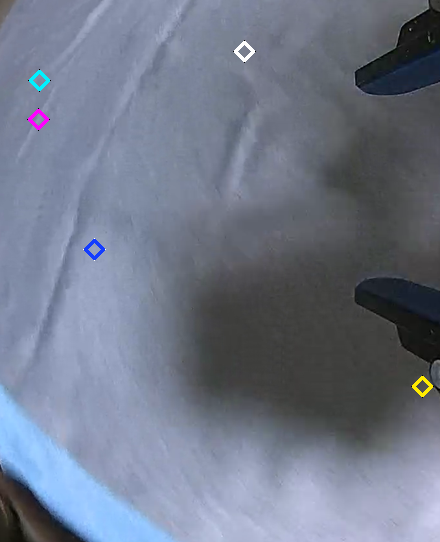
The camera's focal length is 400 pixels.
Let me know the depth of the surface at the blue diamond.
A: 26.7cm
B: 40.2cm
A
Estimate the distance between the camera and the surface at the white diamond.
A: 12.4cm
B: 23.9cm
B
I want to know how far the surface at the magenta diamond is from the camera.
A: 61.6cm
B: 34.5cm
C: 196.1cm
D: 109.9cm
B
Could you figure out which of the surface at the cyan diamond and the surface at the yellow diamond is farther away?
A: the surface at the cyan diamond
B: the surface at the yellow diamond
A
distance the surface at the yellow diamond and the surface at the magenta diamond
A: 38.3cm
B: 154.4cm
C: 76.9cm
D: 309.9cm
A
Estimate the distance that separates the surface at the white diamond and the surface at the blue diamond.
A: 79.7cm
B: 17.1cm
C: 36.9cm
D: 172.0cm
B
